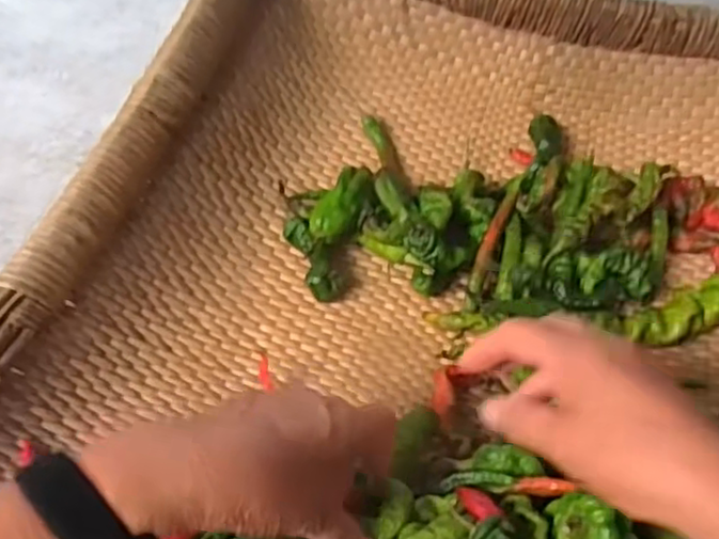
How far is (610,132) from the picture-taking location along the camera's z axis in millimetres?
677

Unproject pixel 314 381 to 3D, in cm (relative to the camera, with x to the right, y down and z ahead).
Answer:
(-3.1, 7.8, 51.6)

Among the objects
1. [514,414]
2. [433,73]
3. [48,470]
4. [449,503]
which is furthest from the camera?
[433,73]

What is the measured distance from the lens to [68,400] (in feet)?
1.503

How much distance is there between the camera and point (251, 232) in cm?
58.5

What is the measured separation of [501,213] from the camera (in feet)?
1.873

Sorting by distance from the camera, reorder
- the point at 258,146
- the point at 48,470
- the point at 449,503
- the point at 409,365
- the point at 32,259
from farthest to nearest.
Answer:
the point at 258,146 > the point at 409,365 > the point at 32,259 > the point at 449,503 > the point at 48,470

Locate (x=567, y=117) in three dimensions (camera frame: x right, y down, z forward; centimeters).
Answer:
(18.7, -13.7, 67.7)

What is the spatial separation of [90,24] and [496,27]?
136.7cm

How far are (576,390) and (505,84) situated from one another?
1.333 ft

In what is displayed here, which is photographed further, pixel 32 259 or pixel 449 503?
pixel 32 259

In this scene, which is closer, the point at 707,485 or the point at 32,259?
the point at 707,485

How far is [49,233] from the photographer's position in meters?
0.467

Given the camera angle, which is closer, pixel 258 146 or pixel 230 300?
pixel 230 300

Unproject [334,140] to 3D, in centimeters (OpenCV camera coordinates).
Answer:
(-2.2, -11.3, 65.2)

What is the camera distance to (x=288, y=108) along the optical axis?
63.9cm

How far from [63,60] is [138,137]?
1223 millimetres

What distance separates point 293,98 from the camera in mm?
643

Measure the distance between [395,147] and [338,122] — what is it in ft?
0.185

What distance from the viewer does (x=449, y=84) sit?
0.685m

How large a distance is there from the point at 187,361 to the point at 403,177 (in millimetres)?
246

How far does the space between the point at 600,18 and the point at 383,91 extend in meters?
0.192

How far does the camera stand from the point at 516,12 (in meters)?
0.621
